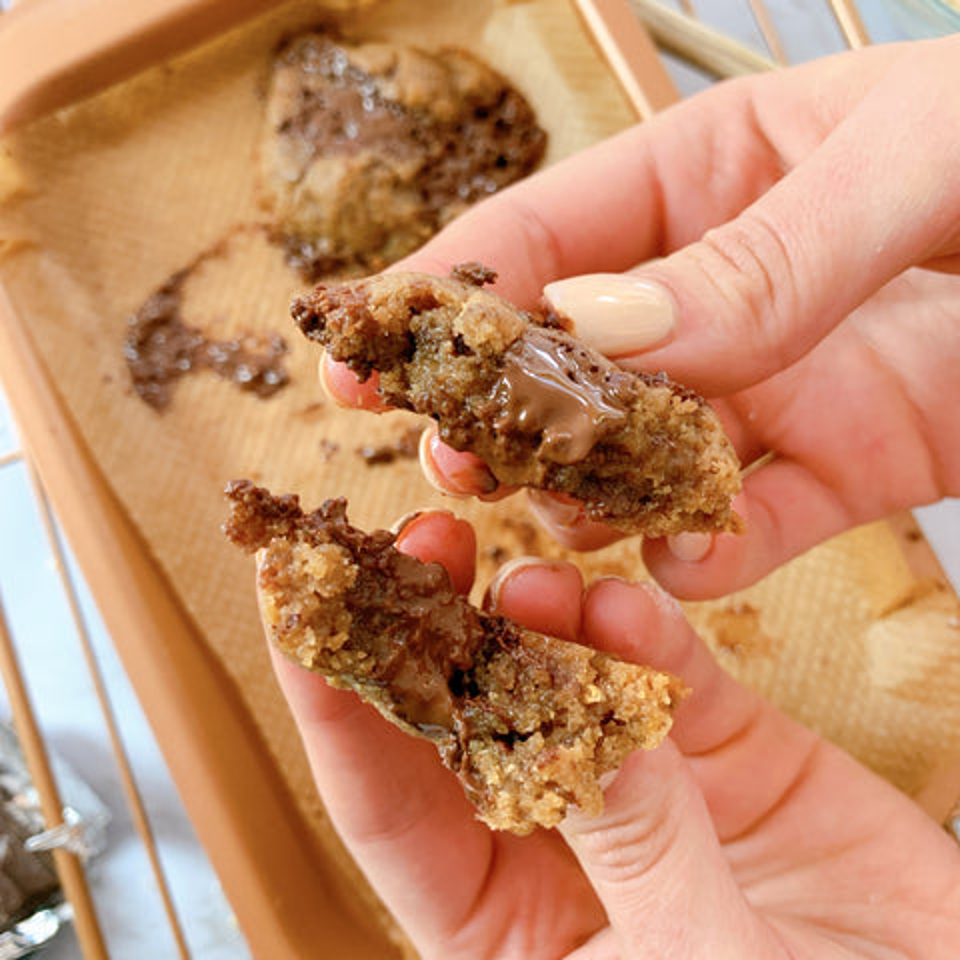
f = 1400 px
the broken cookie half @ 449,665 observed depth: 19.1 cm.
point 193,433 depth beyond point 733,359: 9.9 cm.
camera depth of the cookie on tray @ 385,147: 30.4 cm.
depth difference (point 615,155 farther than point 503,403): 7.5 cm.
